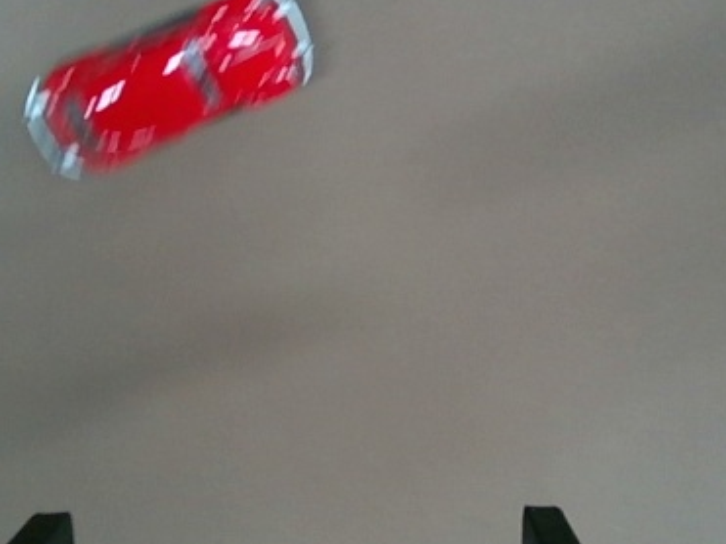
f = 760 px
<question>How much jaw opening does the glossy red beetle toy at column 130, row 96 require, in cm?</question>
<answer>4.4</answer>
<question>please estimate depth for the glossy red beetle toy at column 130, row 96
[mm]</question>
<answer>296</answer>
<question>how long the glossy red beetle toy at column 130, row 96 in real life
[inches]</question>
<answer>4.9</answer>
